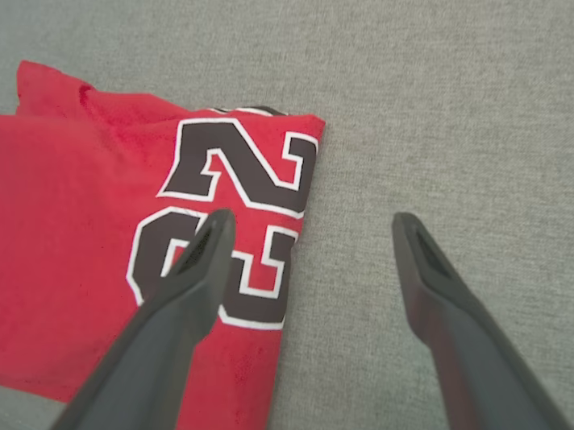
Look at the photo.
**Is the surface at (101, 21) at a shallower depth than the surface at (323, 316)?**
No.

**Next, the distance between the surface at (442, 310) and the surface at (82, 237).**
The straight-line distance between the surface at (442, 310) and the surface at (82, 237) is 6.7 inches.

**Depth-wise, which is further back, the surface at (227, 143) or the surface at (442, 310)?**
Of the two, the surface at (227, 143) and the surface at (442, 310), the farther is the surface at (227, 143).

